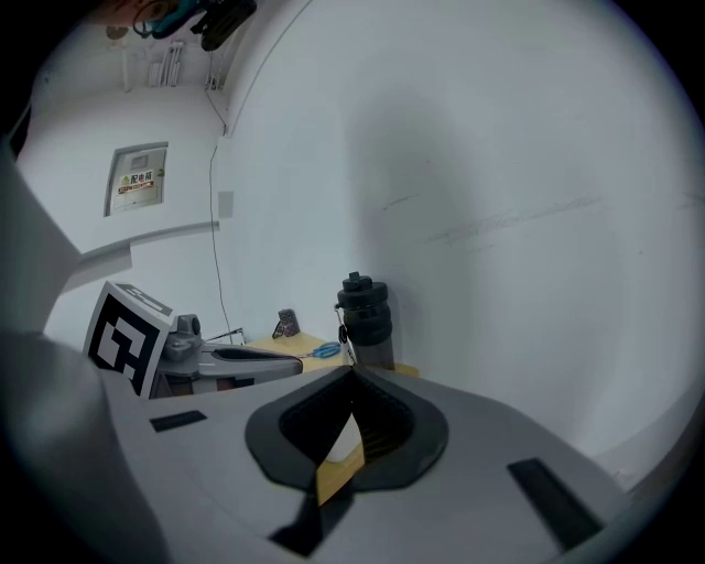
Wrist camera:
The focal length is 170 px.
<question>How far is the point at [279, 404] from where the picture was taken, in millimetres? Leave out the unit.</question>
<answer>59</answer>
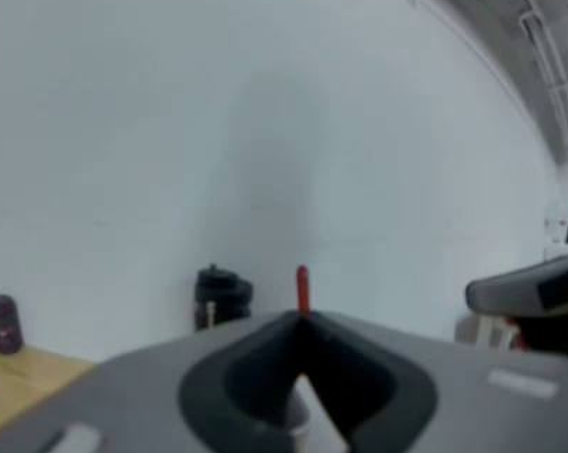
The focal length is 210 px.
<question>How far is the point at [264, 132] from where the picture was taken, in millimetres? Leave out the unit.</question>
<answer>371</answer>
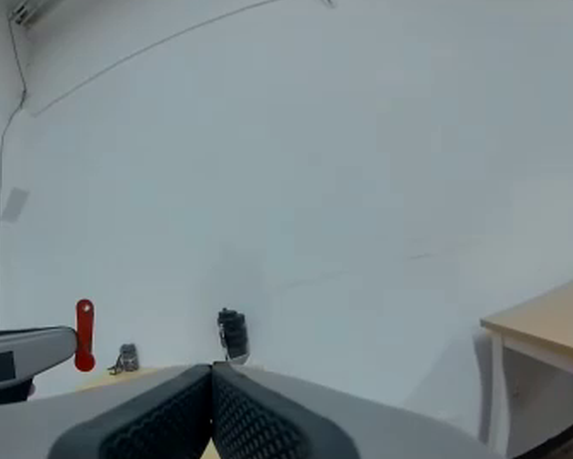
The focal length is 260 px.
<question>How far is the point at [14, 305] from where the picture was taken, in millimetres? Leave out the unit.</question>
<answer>807</answer>
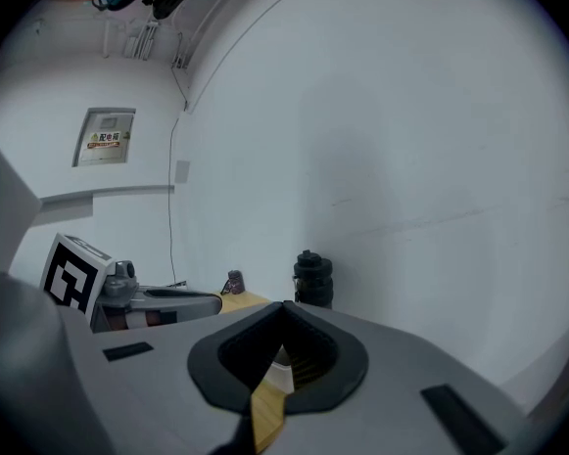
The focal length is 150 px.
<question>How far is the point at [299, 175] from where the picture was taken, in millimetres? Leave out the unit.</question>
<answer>371</answer>
